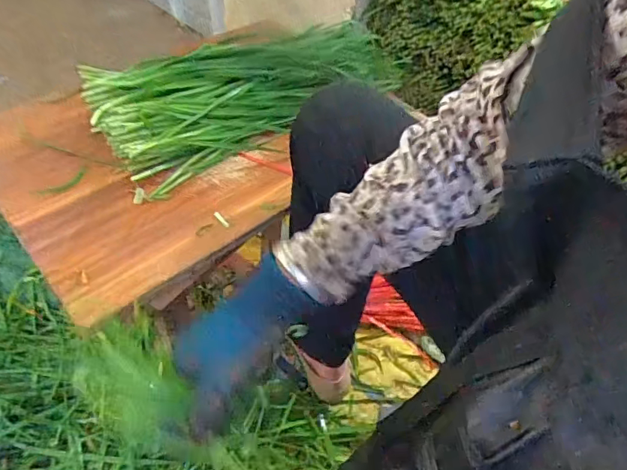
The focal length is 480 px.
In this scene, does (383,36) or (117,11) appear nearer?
(383,36)

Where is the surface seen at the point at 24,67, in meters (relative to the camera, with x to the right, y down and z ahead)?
(-0.688, -0.398, 1.138)

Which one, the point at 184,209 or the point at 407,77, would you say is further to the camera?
the point at 407,77

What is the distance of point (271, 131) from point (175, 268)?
0.229m

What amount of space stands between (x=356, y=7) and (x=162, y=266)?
0.588 m

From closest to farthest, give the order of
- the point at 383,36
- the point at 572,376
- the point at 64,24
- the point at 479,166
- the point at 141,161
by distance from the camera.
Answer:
the point at 572,376, the point at 479,166, the point at 141,161, the point at 383,36, the point at 64,24

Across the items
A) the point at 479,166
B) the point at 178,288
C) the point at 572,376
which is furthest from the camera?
the point at 178,288

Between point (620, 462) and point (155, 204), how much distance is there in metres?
0.501

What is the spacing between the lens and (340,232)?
0.340m

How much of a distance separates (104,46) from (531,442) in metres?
1.262

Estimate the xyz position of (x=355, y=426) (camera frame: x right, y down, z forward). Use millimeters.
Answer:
(60, 277, 692)

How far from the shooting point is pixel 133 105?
0.590 metres

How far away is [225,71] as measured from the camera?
643 millimetres

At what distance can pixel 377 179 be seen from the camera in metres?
0.351

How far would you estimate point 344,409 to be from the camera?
70.9 cm

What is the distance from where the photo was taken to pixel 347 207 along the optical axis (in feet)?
1.132

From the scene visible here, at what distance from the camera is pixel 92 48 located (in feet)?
3.885

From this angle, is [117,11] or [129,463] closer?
[129,463]

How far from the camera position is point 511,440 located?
11.51 inches

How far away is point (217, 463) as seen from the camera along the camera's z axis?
643 mm

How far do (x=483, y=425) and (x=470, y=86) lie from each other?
0.760 ft

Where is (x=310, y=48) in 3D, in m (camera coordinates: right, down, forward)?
(-0.004, -0.281, 0.721)

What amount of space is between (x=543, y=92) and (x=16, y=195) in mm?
544
